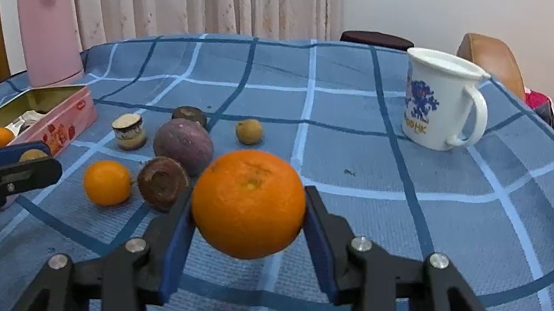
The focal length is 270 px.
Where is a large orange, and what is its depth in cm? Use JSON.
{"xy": [248, 202], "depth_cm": 9.1}
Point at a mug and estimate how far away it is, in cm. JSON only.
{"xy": [443, 92], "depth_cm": 21.6}
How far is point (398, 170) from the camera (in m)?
0.221
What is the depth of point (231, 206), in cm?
9.1
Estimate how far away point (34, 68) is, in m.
0.434
